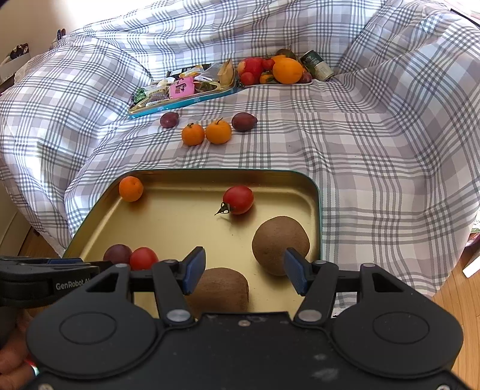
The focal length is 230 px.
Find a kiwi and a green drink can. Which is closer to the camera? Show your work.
Kiwi: pixel (279, 233), depth: about 20.6 cm
Green drink can: pixel (314, 62), depth: about 51.9 cm
Comparison: 20.6 < 51.9
Answer: kiwi
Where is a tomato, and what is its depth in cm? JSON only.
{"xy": [144, 257], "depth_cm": 22.0}
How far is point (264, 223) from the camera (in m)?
0.219
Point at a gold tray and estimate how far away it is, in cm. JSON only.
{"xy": [172, 220], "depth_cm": 28.6}
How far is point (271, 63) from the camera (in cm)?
48.0
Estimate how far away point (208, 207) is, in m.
0.291
